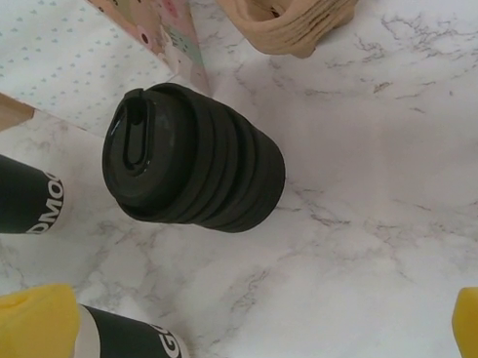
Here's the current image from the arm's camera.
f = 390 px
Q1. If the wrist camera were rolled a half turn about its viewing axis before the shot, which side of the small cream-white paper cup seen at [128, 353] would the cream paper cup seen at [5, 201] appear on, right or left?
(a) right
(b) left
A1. (a) right

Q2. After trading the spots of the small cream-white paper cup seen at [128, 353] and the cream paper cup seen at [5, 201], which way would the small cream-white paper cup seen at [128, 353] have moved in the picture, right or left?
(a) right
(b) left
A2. (b) left

